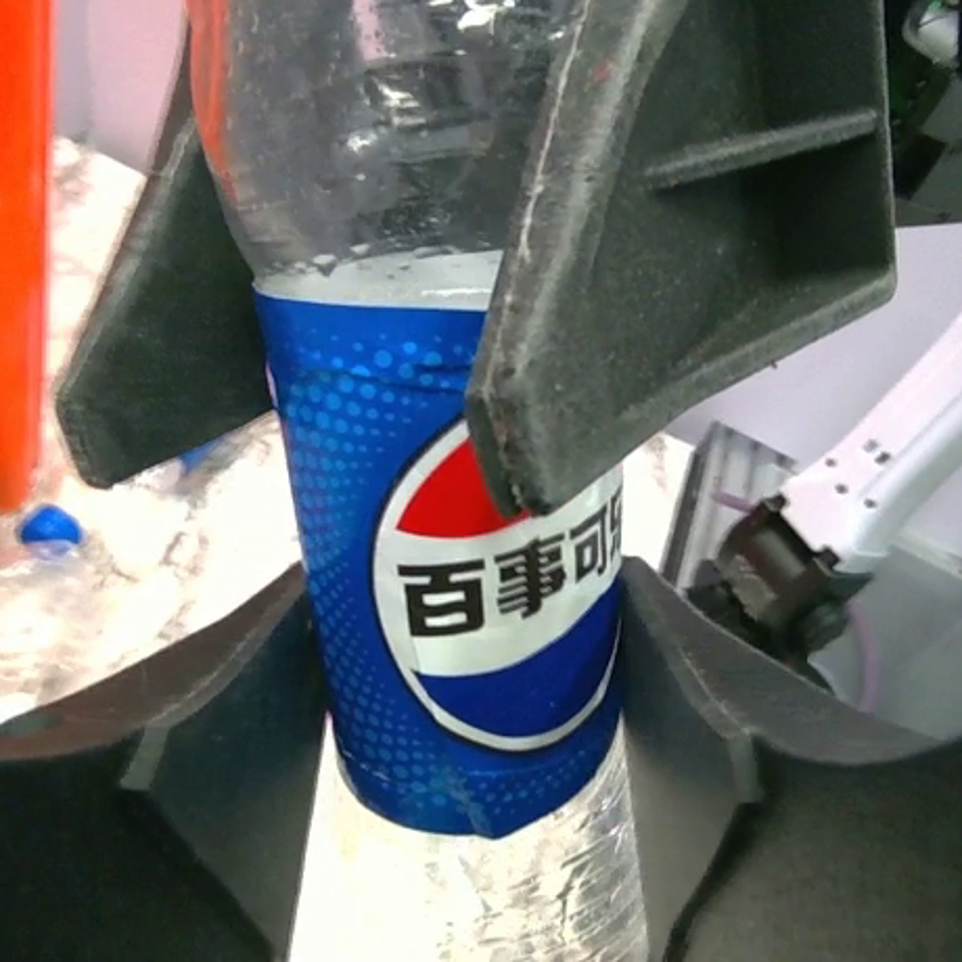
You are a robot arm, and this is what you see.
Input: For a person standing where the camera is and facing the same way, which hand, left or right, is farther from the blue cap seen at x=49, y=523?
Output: Right
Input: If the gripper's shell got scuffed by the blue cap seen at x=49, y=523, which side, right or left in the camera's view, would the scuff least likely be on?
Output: Right
